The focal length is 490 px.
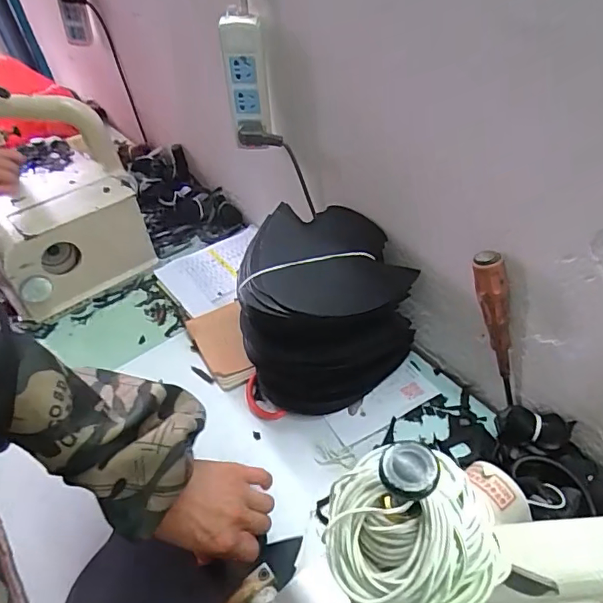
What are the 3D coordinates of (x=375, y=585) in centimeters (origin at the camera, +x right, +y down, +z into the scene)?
(3.0, 11.2, 19.3)

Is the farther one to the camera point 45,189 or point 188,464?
point 45,189

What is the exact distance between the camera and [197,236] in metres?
0.934

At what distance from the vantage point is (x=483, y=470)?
0.419 metres

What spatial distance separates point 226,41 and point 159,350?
42.5cm

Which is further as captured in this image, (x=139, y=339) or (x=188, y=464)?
(x=139, y=339)

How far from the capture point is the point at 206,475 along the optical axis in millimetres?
447

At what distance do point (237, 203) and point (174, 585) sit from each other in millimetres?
650

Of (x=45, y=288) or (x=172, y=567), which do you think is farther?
(x=45, y=288)

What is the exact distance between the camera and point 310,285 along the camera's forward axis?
0.541 m

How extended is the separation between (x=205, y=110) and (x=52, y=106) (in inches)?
12.12

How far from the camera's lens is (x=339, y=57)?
0.636 meters

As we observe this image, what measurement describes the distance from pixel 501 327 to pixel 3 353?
450 millimetres

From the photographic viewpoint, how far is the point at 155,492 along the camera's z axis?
1.264 feet

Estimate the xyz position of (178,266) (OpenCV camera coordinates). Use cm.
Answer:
(-21.2, -6.1, 87.1)

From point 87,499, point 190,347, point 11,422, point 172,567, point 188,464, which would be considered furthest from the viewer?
point 190,347

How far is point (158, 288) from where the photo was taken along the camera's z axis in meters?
0.838

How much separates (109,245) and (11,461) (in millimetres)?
346

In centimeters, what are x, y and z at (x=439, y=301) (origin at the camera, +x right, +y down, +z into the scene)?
(17.8, 0.0, 62.8)

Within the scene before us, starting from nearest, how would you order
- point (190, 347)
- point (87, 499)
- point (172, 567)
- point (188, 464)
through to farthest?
1. point (188, 464)
2. point (172, 567)
3. point (87, 499)
4. point (190, 347)

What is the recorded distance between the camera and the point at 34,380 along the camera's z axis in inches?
13.90

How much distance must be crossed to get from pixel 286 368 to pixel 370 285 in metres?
0.142

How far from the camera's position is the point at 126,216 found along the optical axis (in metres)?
0.808
